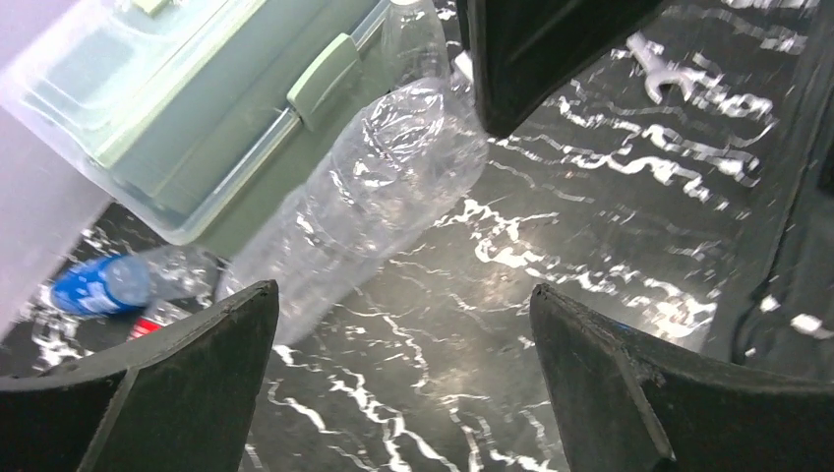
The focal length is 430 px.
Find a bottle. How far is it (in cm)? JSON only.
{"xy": [111, 285], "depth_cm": 45.1}
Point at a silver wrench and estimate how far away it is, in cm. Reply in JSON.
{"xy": [661, 76], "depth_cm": 46.7}
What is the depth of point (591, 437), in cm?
10.0
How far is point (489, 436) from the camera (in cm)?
37.1
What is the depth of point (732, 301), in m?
0.37
